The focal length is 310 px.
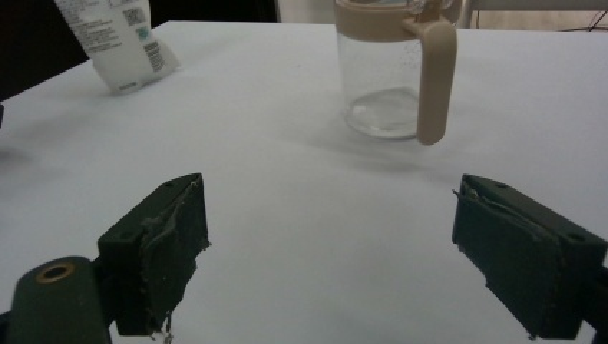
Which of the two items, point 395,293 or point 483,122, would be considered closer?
point 395,293

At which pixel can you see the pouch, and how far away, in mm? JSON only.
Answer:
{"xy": [118, 43], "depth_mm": 328}

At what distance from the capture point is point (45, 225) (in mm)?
223

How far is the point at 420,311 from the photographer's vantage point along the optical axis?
14.5cm

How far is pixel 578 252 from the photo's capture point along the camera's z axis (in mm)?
62

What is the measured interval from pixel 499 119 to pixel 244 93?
0.233 m

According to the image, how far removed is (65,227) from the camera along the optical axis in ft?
0.722

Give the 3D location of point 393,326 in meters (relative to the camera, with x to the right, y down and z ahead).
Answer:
(0.041, 0.071, 0.142)

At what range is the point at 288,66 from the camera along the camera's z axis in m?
0.358

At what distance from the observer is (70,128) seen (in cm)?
32.1

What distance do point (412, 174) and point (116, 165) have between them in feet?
0.784

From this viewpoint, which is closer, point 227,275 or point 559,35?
point 227,275

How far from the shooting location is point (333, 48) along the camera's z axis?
379 mm

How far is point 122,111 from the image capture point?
0.334 metres

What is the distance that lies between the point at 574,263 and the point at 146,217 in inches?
3.61

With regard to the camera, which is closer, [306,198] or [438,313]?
[438,313]

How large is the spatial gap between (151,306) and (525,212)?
88 millimetres

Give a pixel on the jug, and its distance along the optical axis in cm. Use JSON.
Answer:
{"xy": [390, 68], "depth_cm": 20.3}

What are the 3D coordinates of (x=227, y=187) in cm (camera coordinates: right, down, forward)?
(-5.5, 1.1, 22.6)
